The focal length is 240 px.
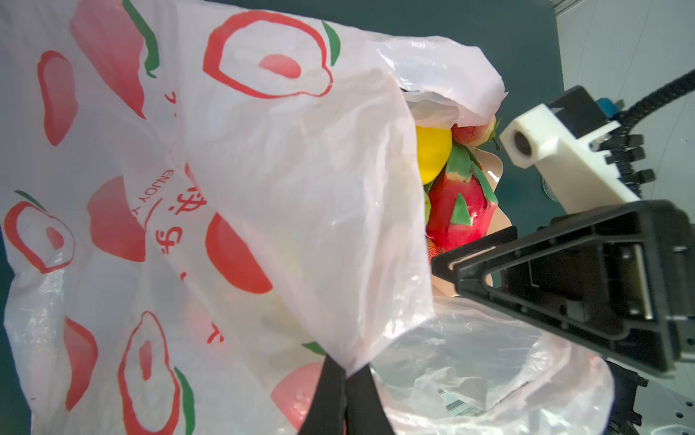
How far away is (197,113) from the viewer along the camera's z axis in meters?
0.100

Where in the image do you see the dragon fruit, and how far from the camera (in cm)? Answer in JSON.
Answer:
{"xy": [458, 211], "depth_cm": 30.1}

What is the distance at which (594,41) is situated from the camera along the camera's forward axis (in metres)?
0.596

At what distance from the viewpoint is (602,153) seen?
135 millimetres

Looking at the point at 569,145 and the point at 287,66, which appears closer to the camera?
the point at 287,66

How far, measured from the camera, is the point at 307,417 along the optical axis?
64 millimetres

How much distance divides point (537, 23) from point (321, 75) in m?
0.758

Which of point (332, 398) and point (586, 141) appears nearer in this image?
point (332, 398)

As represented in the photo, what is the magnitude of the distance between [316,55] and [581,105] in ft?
0.517

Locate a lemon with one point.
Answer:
(433, 154)

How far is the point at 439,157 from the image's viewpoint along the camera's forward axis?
0.956ft

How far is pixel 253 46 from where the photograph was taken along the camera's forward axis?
0.352 feet

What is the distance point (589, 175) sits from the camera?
136 millimetres

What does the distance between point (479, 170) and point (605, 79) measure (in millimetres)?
592

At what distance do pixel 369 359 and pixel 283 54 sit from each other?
120mm

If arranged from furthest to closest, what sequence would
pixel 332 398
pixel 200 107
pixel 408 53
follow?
pixel 408 53 → pixel 200 107 → pixel 332 398

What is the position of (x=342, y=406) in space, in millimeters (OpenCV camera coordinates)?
(0, 49, 66)

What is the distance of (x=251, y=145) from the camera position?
0.303 feet

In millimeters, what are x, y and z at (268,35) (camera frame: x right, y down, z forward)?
(-33, -75, 108)
